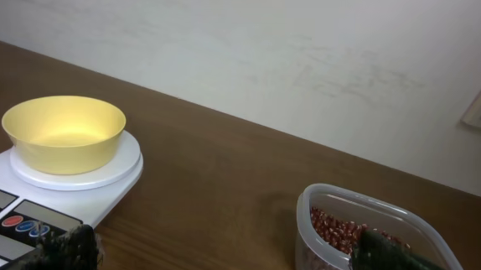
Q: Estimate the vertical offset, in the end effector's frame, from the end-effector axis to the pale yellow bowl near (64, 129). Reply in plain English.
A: Move the gripper 0.060 meters down.
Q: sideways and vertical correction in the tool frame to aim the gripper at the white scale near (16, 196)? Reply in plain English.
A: The gripper should go 0.216 meters left and 0.092 meters down.
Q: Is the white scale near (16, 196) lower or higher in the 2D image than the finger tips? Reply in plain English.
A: The white scale near (16, 196) is higher in the 2D image.
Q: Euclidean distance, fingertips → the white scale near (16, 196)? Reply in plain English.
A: 0.279 meters.
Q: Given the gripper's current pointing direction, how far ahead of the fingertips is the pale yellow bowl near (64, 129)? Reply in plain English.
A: 0.253 meters ahead.
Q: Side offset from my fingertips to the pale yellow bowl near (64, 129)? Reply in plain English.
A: 0.215 meters left, roughly.
